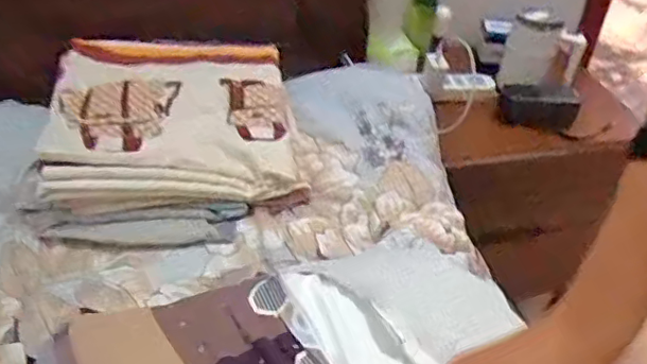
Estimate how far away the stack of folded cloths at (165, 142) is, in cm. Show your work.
Endpoints: (33, 178), (305, 178)
Actual span ~ 36.2 cm
Span in pixels = 305 - 33 = 272 px
Focal length ~ 620 px
Distance from the camera = focal length * actual span / span in pixels = 620 * 36.2 / 272 = 82.5 cm
